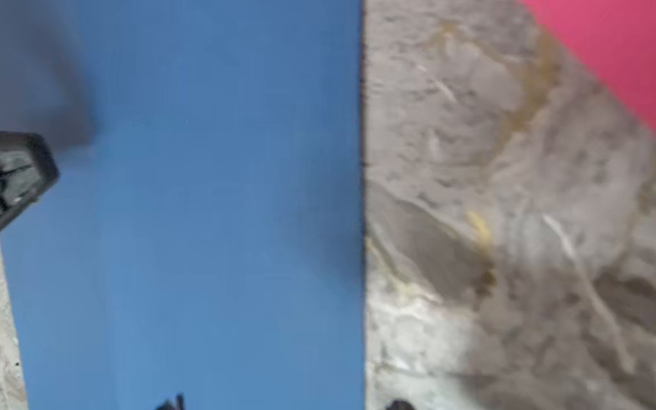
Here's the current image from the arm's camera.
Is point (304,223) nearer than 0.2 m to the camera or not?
Yes.
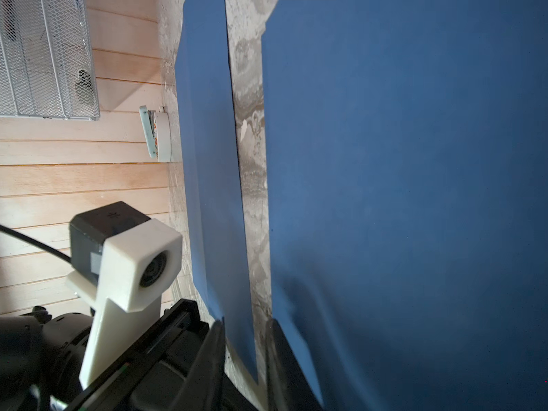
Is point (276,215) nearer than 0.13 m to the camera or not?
Yes.
